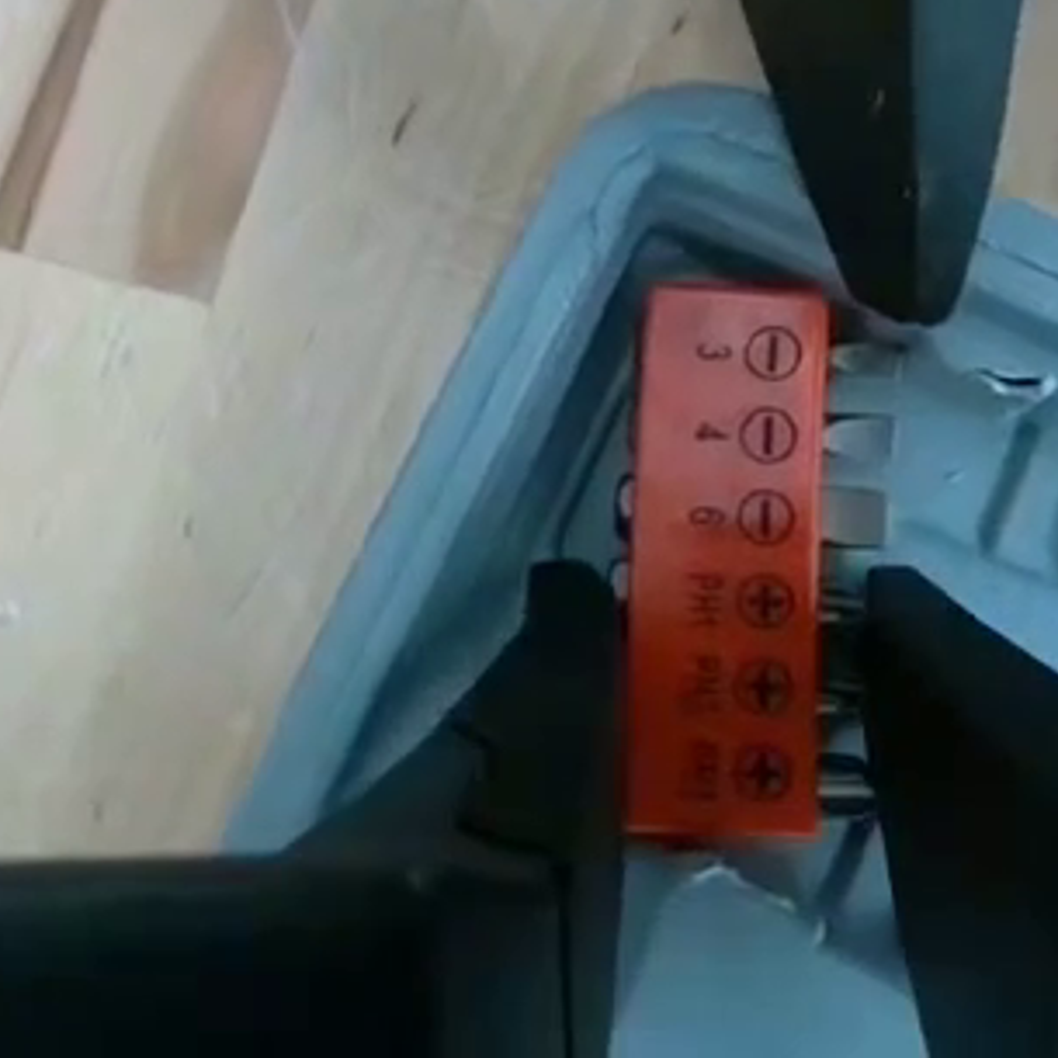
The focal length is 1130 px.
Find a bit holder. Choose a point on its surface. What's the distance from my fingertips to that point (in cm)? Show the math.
Where the fingertips would meet: at (750, 627), depth ≈ 10.9 cm
Bit holder: at (733, 560), depth ≈ 10.4 cm
Ahead = object depth − fingertip depth = 10.4 − 10.9 = -0.5 cm
Right of the fingertips ≈ -0.2 cm
Down from the fingertips ≈ -0.7 cm
Straight-line distance = √(ahead² + right² + down²) = √((-0.5)² + (-0.2)² + (-0.7)²) = 0.9 cm
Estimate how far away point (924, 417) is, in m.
0.114
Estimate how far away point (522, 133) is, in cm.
11.7
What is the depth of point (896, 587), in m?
0.101
